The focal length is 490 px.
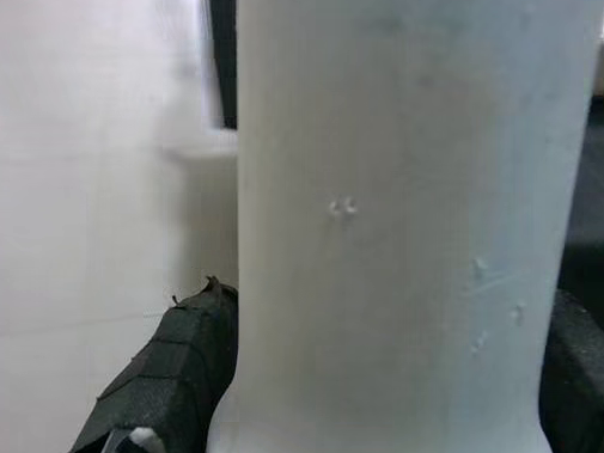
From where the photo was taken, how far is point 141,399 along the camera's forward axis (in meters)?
0.06

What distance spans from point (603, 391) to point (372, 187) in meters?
0.04

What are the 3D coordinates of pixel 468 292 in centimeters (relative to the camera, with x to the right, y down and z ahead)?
(1.9, 0.8, 5.4)

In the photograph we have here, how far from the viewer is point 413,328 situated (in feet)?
0.18

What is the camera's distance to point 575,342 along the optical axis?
0.220 ft

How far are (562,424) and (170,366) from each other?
55 mm

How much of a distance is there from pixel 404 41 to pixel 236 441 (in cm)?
5.4

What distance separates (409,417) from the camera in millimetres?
55

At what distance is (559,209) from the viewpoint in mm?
60

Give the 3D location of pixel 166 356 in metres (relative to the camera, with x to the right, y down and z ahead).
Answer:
(-0.020, 0.019, 0.070)

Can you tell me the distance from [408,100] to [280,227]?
0.070ft

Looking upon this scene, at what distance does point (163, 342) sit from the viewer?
0.244 ft

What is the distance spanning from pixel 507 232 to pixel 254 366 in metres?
0.04

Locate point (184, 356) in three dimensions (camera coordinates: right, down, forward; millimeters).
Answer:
(-17, 19, 70)

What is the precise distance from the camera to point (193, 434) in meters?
0.07

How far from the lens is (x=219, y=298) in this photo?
0.282ft

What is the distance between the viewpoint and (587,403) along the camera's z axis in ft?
0.20

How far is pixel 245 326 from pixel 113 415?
19 millimetres
